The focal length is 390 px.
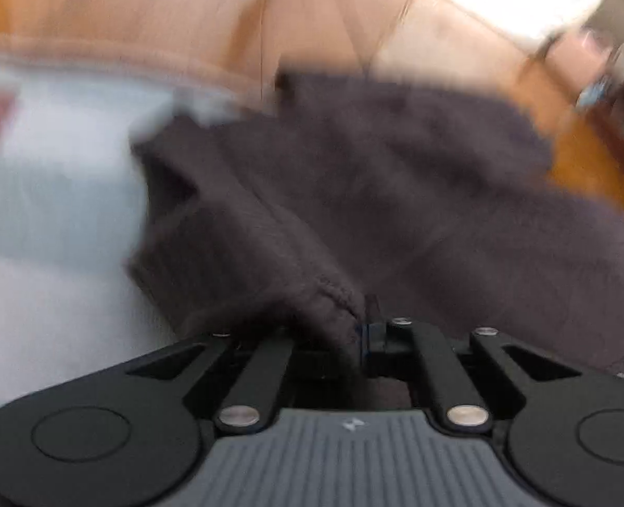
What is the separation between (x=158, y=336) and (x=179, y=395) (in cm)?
11.4

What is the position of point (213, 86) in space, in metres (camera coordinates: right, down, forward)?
(-0.079, -0.127, 0.274)

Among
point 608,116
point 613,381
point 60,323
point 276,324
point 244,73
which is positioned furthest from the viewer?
point 608,116

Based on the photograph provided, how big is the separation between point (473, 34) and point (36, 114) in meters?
1.006

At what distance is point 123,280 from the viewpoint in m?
0.177

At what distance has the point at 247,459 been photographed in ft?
0.184

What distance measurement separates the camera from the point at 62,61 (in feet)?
0.707

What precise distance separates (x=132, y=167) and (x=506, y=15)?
1.496 meters

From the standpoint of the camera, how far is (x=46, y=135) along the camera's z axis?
18.7 cm

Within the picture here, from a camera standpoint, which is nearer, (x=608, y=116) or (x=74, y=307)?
(x=74, y=307)

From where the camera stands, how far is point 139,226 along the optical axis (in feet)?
0.639

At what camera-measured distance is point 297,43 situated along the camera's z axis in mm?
380

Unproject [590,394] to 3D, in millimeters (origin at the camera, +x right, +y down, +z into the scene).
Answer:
(55, 30, 59)

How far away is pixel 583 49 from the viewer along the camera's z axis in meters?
1.179

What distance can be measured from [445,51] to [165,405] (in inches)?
28.74

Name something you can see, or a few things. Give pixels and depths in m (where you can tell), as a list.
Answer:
- dark brown sweater (399, 204)
- pale blue blanket (24, 204): 0.166 m

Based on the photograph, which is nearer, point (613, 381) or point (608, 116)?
point (613, 381)

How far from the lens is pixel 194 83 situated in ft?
0.873
